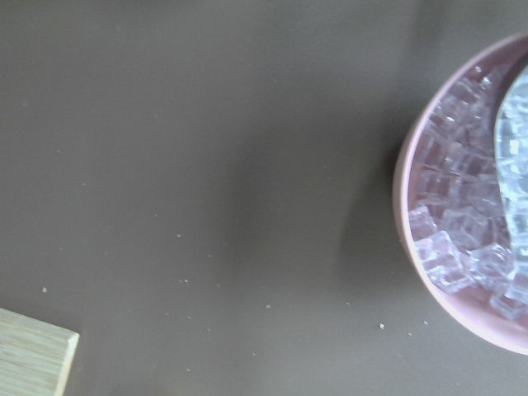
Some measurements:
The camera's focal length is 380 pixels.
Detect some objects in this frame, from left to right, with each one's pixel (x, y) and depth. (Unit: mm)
wooden board: [36, 355], 314 mm
pink bowl: [469, 307], 262 mm

